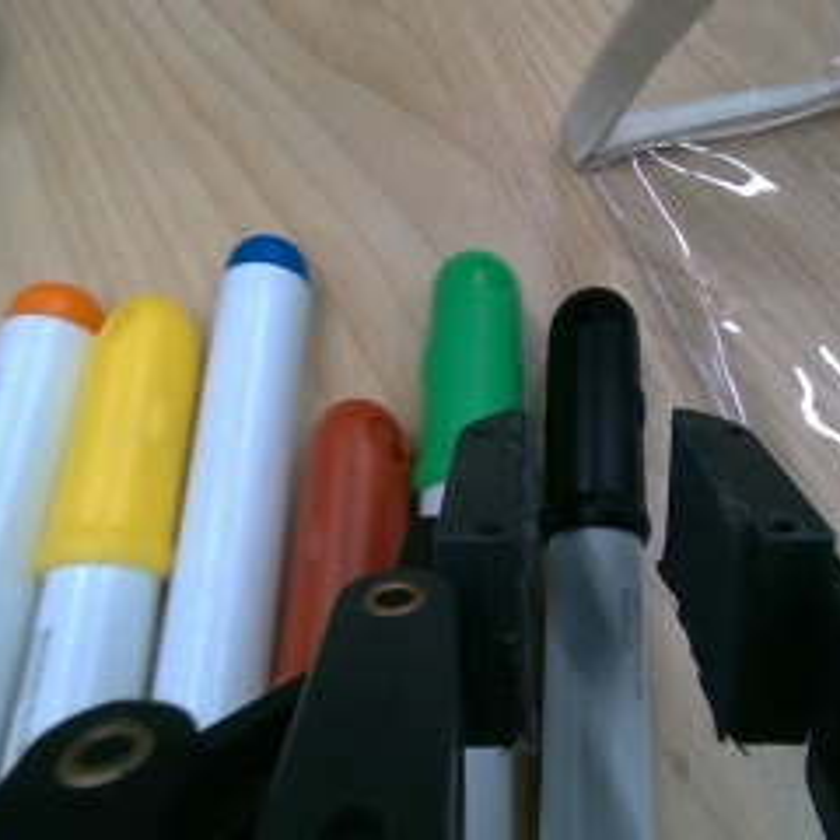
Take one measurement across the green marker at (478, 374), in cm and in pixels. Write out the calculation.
Actual span ≈ 1.6 cm
Opposite edges: (424, 371), (522, 377)
Span in pixels = √((522 − 424)² + (377 − 371)²) = 98 px
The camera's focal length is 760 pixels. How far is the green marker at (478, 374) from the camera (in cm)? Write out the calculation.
Depth = focal length × actual span / span in pixels = 760 × 1.6 / 98 = 12.4 cm
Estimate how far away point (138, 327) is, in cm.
11.9
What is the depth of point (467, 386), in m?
0.121
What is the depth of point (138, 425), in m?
0.111
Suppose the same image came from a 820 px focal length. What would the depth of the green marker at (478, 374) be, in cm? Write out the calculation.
Depth = focal length × actual span / span in pixels = 820 × 1.6 / 98 = 13.4 cm
